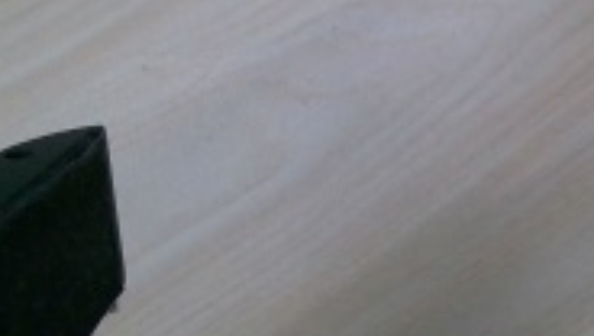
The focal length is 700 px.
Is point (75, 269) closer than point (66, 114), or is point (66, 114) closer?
point (75, 269)

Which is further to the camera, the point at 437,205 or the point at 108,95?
the point at 108,95

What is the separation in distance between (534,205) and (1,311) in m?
0.126

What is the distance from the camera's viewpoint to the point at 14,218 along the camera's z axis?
0.251ft

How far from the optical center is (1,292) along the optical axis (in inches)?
2.94

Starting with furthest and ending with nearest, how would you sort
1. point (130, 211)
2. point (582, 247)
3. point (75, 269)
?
point (130, 211) → point (582, 247) → point (75, 269)

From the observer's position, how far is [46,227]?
8.3 centimetres

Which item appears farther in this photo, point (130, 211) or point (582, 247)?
point (130, 211)

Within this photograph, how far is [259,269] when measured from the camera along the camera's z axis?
17.6cm

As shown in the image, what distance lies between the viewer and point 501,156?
6.70 inches

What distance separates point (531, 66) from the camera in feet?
0.569

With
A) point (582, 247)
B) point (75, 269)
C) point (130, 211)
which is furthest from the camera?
point (130, 211)

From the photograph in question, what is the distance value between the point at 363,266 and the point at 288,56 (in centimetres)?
5.8

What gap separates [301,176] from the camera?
0.179 meters

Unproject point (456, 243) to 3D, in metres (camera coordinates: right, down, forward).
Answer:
(0.039, 0.019, 0.168)

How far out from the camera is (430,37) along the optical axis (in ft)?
0.591

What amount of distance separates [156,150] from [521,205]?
94 mm

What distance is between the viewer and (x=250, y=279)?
0.176m

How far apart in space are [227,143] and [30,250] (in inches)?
4.21

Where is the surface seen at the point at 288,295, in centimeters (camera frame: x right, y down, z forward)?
(-0.1, 3.1, 17.4)

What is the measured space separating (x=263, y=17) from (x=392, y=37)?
0.115ft

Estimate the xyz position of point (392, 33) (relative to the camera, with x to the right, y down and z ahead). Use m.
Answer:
(0.026, -0.035, 0.182)

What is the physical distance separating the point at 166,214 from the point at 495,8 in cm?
10.0
